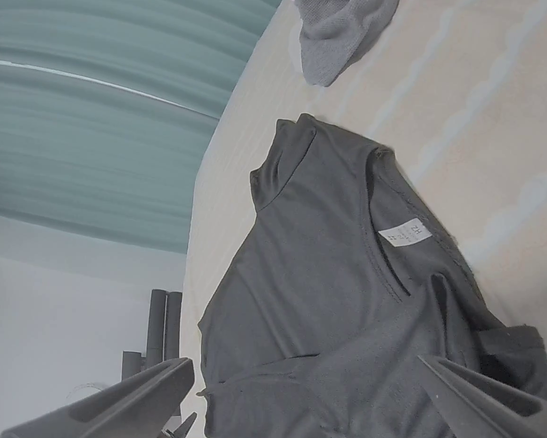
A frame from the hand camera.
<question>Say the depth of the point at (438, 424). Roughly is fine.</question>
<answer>Roughly 0.09 m.</answer>
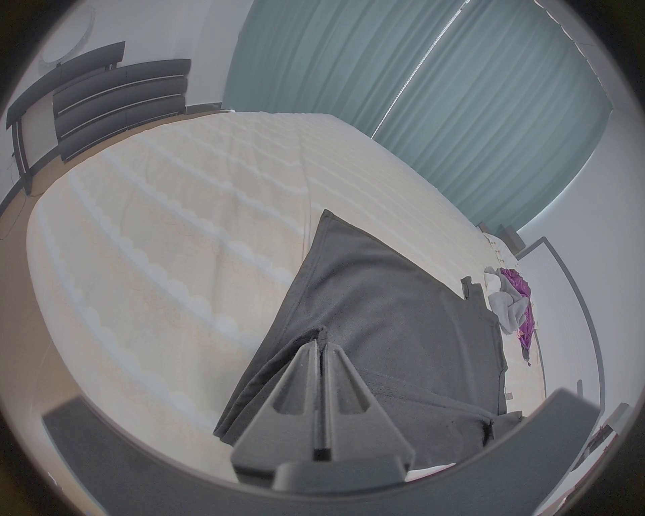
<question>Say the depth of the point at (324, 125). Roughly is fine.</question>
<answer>Roughly 0.70 m.</answer>
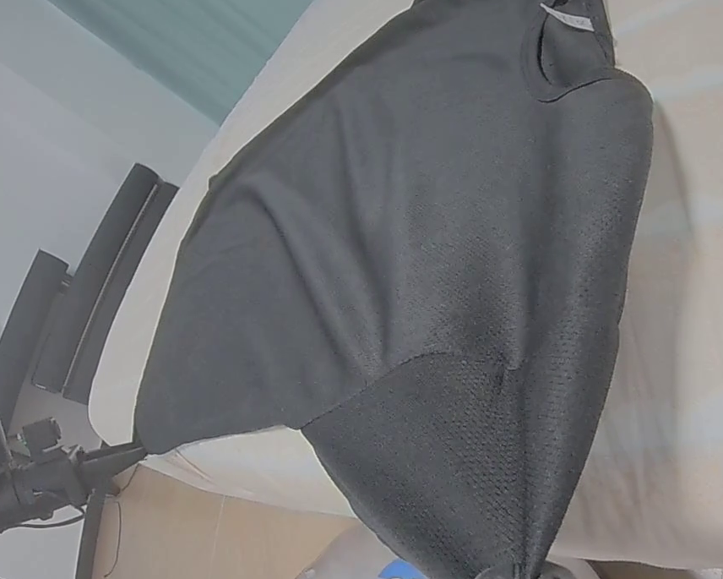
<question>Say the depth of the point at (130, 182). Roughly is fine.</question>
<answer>Roughly 2.35 m.</answer>
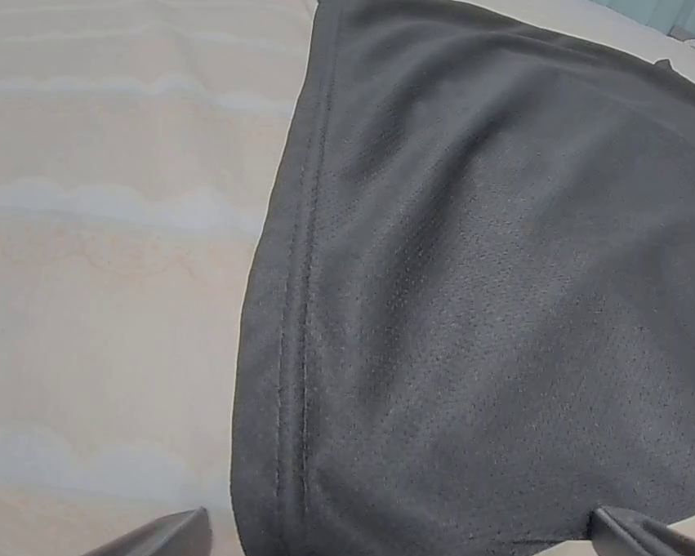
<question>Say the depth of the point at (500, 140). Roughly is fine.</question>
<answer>Roughly 0.17 m.</answer>
